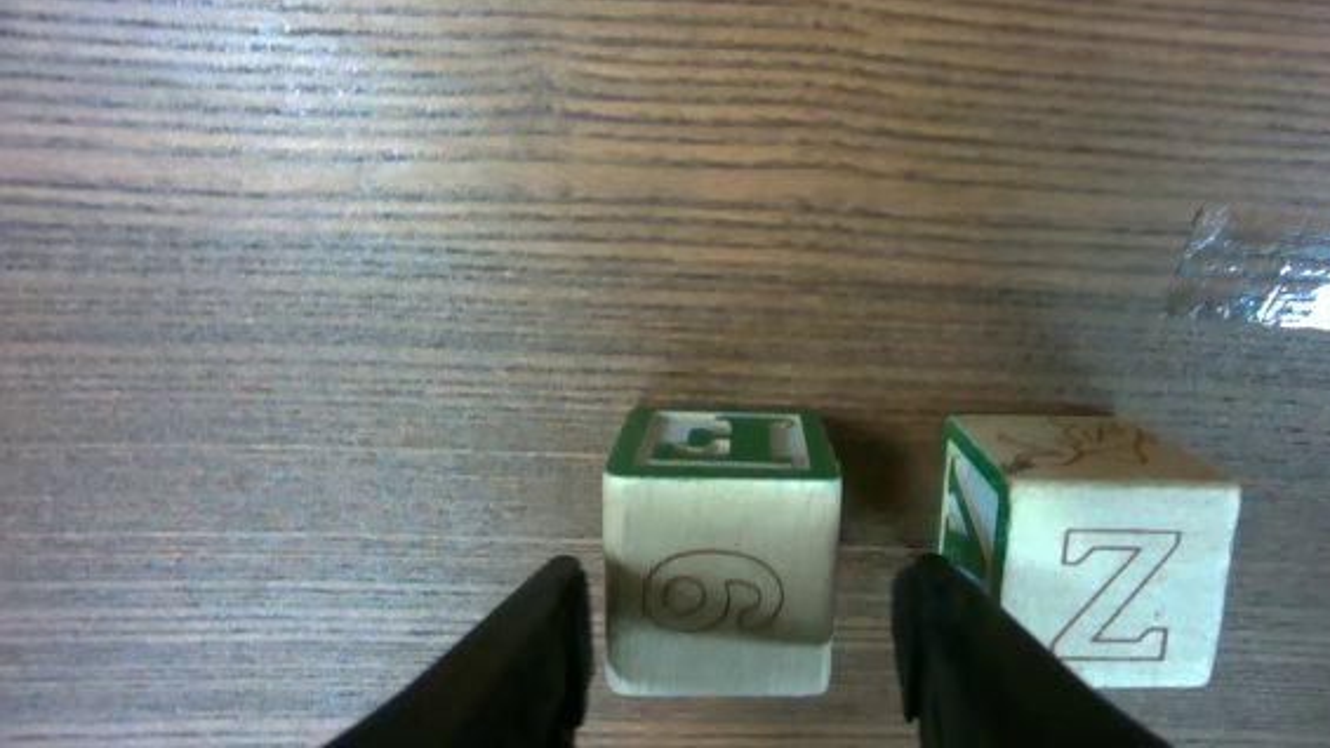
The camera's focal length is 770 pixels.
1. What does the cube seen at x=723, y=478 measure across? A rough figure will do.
3 cm, roughly.
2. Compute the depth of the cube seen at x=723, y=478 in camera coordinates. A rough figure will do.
I'd estimate 9 cm.
